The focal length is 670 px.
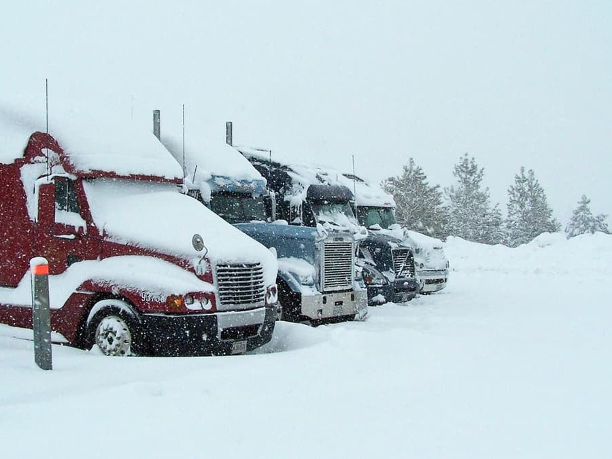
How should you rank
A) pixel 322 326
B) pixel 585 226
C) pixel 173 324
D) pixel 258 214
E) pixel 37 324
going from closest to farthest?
pixel 37 324 → pixel 173 324 → pixel 322 326 → pixel 258 214 → pixel 585 226

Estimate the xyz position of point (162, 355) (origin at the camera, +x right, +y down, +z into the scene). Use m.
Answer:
(-1.55, 1.35, 7.15)

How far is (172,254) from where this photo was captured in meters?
7.33

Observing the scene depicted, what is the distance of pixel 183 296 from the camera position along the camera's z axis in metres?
7.05

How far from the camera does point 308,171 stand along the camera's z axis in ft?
50.4

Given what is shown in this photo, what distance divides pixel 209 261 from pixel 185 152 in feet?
16.4

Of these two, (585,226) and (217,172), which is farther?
(585,226)

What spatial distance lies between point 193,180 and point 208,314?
4.58 meters

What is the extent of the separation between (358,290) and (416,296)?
17.1 feet

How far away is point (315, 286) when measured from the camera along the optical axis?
10992 mm

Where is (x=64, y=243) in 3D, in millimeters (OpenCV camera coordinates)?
(-2838, 160, 7758)

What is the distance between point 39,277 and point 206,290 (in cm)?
186

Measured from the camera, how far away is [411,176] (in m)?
55.9

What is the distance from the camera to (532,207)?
73.7 meters

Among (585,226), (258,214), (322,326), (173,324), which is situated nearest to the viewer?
(173,324)

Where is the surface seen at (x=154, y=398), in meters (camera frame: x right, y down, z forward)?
(-1.12, 1.25, 4.94)

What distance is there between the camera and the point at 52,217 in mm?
7808

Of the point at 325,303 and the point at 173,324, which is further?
the point at 325,303

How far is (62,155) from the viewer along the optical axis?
25.8 ft

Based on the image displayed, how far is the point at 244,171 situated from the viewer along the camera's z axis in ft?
39.7

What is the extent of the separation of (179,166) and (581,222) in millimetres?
75806

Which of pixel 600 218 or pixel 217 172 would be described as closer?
pixel 217 172

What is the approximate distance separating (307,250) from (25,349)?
17.1 ft
